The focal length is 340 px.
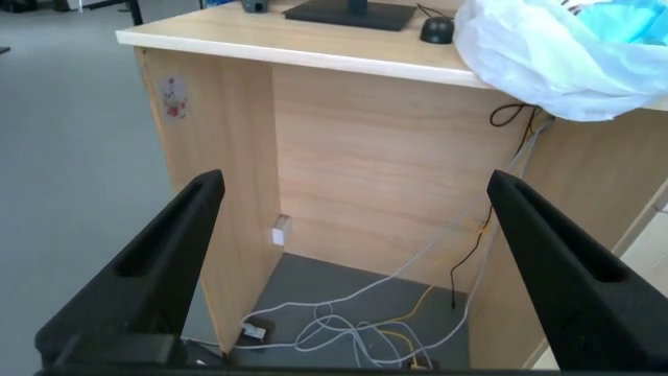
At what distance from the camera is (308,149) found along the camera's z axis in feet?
3.51

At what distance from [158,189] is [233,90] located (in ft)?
3.96

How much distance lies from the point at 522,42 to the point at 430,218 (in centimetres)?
78.8

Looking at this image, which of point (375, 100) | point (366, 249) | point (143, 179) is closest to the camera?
point (375, 100)

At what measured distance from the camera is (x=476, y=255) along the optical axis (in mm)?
1122

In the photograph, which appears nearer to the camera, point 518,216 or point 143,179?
point 518,216

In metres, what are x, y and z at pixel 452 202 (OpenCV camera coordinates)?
(0.372, 0.018, 1.039)

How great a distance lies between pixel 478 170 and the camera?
3.150 ft

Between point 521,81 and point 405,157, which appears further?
point 405,157

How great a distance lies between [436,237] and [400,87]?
519 millimetres

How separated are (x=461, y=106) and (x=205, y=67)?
0.63 meters

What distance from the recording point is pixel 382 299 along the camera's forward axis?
121.2cm

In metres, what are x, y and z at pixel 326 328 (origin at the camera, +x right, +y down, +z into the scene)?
(-0.017, 0.444, 1.138)

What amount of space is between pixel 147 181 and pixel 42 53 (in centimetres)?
245.7

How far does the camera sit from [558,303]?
9.1 centimetres

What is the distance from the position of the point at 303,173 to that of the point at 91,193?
4.304ft

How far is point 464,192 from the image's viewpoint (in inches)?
39.86

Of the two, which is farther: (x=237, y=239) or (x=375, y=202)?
(x=375, y=202)

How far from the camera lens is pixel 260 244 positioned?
1145 mm

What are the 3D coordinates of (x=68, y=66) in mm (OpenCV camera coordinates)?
(-2283, -1133, 2922)

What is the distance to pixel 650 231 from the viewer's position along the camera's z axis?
47.9cm

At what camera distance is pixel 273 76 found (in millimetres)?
961

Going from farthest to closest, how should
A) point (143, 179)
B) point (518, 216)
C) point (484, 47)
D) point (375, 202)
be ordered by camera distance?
1. point (143, 179)
2. point (375, 202)
3. point (484, 47)
4. point (518, 216)
